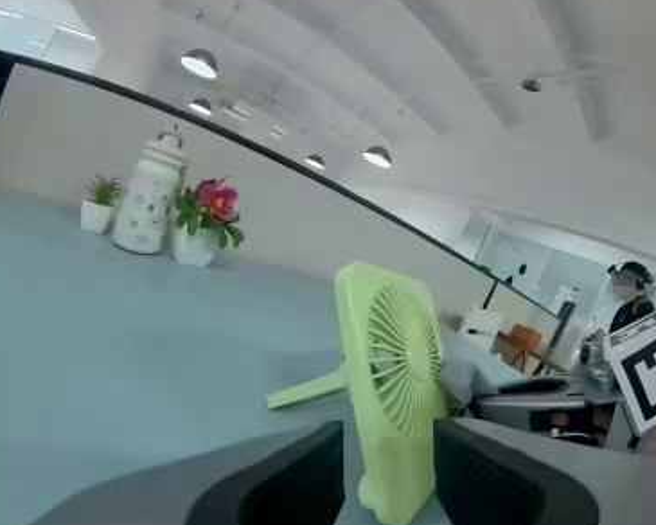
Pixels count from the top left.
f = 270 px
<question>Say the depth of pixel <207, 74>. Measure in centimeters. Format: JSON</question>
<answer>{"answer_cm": 310}</answer>
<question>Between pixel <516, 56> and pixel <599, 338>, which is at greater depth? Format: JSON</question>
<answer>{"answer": "pixel <516, 56>"}</answer>
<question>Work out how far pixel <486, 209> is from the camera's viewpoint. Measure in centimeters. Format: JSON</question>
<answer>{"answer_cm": 382}</answer>
